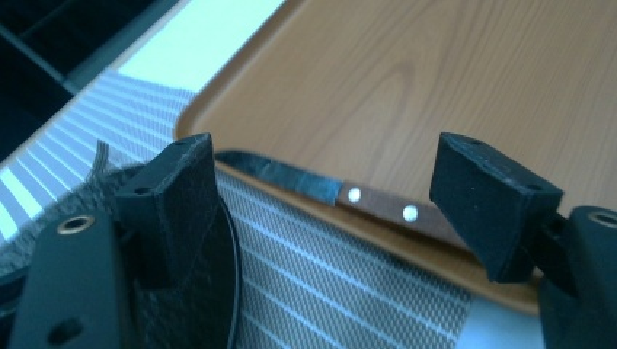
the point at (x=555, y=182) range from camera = 5.1 inches
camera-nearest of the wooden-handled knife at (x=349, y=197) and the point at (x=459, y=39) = The wooden-handled knife at (x=349, y=197)
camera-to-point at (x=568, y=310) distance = 2.5 inches
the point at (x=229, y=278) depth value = 5.5 inches
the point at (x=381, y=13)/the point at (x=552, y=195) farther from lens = The point at (x=381, y=13)
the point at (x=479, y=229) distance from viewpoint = 3.4 inches
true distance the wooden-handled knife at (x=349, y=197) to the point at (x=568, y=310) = 3.6 inches
